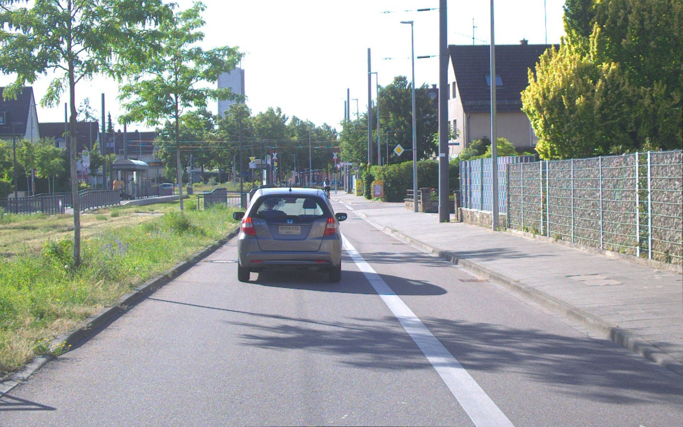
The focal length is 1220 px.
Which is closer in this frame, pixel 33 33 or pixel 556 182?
pixel 33 33

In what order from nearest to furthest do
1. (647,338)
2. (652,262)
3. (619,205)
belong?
1. (647,338)
2. (652,262)
3. (619,205)

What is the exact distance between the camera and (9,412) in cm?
856

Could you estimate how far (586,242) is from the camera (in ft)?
84.2

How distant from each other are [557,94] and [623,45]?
206cm

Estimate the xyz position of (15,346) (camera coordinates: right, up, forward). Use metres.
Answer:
(-2.81, -1.18, 10.59)

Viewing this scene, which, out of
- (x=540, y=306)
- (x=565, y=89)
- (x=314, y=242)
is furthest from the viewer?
(x=565, y=89)

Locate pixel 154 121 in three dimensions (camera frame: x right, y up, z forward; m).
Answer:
(-5.08, 2.39, 33.58)

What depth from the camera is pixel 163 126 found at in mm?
34116

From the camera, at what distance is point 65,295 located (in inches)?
596

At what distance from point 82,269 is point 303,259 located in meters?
3.32

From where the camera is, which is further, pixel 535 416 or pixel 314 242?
pixel 314 242

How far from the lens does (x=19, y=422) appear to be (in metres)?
8.20

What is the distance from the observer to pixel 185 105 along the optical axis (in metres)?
31.7

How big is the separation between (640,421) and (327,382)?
2604 mm

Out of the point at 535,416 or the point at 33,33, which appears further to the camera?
the point at 33,33

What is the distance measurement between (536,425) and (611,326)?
205 inches

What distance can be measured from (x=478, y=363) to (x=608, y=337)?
8.30 ft

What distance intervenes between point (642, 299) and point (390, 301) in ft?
11.2

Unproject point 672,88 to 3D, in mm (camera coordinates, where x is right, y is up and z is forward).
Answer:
(8240, 2971, 30110)

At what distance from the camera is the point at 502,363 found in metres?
11.1

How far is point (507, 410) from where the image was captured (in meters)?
8.75

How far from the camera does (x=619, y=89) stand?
30.6 m
